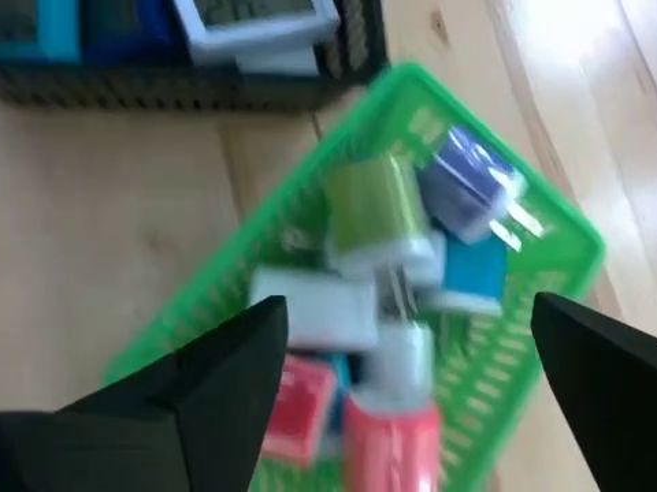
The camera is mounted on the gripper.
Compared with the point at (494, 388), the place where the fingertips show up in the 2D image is higher.
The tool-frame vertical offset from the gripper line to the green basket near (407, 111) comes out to 4cm up.
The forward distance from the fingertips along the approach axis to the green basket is 9cm.
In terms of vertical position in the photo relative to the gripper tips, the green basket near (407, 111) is further up.
